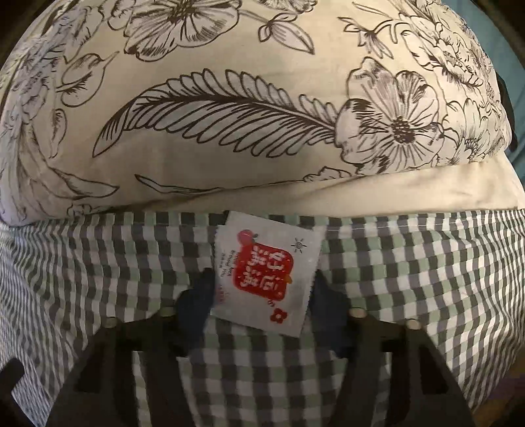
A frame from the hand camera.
true width of the red label at (263, 269) = 3.0 centimeters
